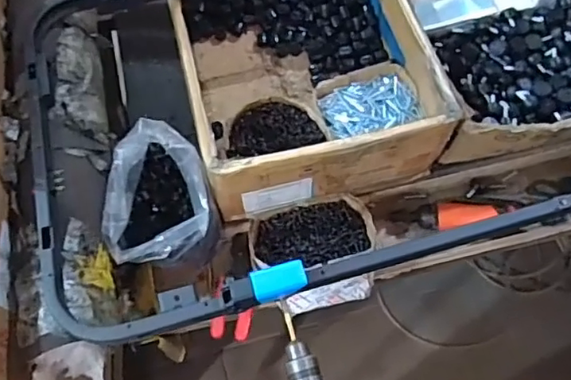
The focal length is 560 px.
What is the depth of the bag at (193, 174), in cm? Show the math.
Edge pixels: (158, 120), (158, 266)
Real span ≈ 20.7 cm
Span in pixels = 266 - 120 = 146 px
Depth = focal length × real span / span in pixels = 560 × 20.7 / 146 = 79.4 cm
